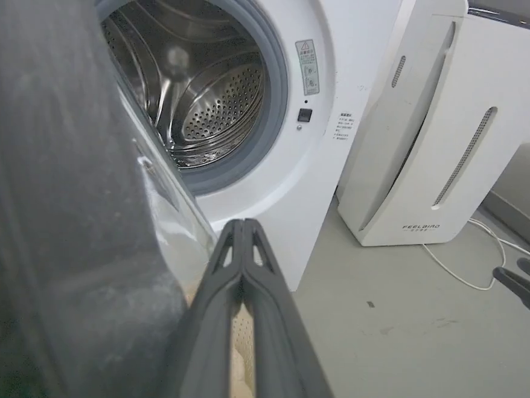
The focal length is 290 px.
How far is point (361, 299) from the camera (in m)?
0.808
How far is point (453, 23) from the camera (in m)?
0.600
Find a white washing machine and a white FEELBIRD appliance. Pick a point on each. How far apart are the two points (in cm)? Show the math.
White washing machine: at (272, 52), depth ≈ 41.7 cm
White FEELBIRD appliance: at (486, 49), depth ≈ 60.7 cm
Gap in the image plane ≈ 50.3 cm
Depth gap = 60.7 - 41.7 = 19.0 cm
Total distance = sqrt(gap in the image plane^2 + depth gap^2) = sqrt(50.3^2 + 19.0^2) = 53.8 cm
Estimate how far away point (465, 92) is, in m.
0.656
